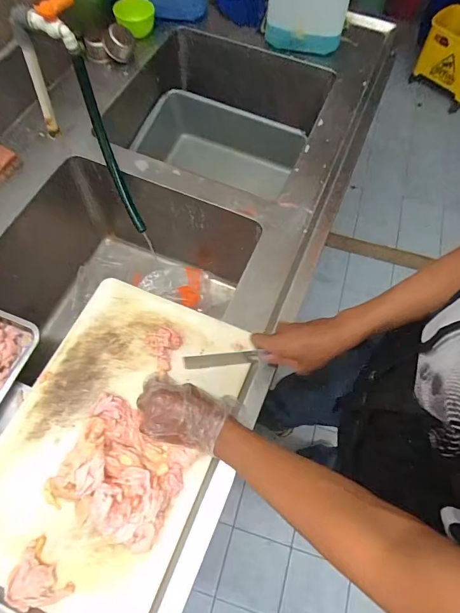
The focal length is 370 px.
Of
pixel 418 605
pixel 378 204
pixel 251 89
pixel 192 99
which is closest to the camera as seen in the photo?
pixel 418 605

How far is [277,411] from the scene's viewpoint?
0.95m

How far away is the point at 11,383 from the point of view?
0.59 meters

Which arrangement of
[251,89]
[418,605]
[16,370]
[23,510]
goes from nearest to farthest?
[418,605] < [23,510] < [16,370] < [251,89]

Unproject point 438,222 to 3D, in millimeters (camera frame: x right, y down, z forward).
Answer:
(1128, -455, 2006)

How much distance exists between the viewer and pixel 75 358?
0.59 m

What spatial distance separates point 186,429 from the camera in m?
0.48

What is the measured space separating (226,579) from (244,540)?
120 mm

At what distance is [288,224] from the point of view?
2.399 ft

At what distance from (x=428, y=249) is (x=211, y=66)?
5.088 ft

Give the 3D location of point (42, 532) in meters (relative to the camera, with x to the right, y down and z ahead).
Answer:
(-0.251, 0.303, 0.496)

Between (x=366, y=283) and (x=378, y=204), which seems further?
(x=378, y=204)

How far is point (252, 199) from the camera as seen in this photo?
760 mm

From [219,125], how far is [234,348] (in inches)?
29.85

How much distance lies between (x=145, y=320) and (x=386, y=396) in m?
0.39

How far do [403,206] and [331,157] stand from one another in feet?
4.24

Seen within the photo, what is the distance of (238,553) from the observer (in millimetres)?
1192

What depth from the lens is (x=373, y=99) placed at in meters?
0.80

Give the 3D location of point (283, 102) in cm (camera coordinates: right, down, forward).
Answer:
(17.0, -65.3, 118.7)

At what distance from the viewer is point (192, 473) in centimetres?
53.3

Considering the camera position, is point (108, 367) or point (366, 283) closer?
point (108, 367)

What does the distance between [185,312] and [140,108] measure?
0.73 meters

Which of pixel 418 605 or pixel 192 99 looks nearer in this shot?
pixel 418 605
